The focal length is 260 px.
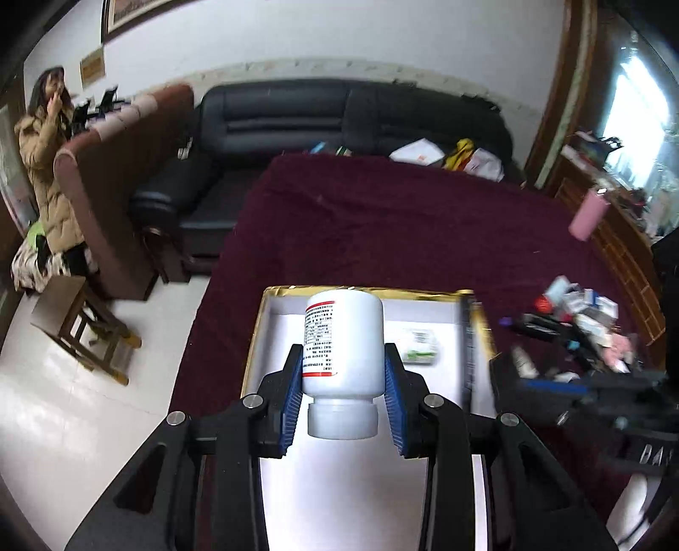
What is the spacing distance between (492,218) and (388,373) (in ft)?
1.554

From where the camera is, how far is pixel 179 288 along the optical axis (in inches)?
45.93

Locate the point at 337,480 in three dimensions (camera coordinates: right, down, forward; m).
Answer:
(-0.002, 0.159, 0.170)

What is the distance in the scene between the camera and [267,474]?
0.551ft

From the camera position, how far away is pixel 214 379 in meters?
0.217

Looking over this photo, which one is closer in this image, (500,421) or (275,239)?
(500,421)

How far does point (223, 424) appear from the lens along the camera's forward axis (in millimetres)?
61

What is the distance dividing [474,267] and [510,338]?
11.9 cm

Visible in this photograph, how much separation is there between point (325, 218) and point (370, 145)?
1.016 m

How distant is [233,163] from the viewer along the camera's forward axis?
117.1 cm

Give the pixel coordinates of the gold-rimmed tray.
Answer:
[439, 332]

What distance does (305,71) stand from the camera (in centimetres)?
108.8

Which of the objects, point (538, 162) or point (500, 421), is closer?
point (500, 421)

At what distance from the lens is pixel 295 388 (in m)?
0.087

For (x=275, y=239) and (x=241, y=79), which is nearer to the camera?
(x=275, y=239)

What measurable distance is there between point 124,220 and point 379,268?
1154 millimetres

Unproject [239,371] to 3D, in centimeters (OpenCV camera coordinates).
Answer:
(-9.6, 8.2, 22.7)

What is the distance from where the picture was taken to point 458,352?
247 millimetres
